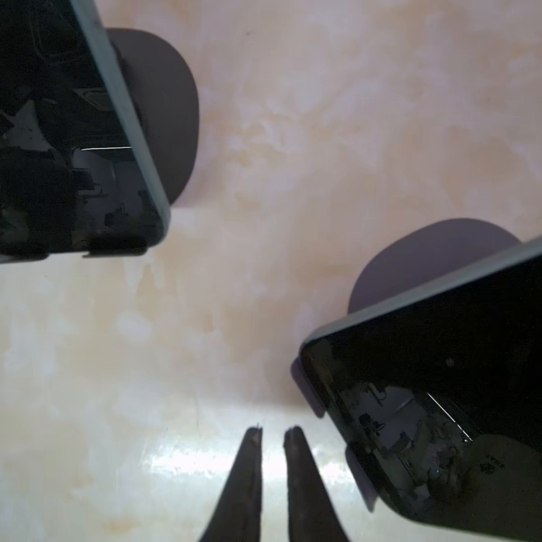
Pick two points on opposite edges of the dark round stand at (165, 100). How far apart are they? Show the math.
True span ≈ 6.3 cm
Edges: (141, 31), (191, 171)
Span in the image = sqrt((191 - 141)^2 + (171 - 31)^2) = 149 px
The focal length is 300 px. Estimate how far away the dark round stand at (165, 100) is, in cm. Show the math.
Depth = focal length * true span / span in the image = 300 * 6.3 / 149 = 12.7 cm
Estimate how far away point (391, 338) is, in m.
0.08
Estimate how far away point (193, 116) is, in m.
0.14
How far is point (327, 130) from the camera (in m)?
0.13
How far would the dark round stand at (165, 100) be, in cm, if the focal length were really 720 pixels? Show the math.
Depth = focal length * true span / span in the image = 720 * 6.3 / 149 = 30.4 cm
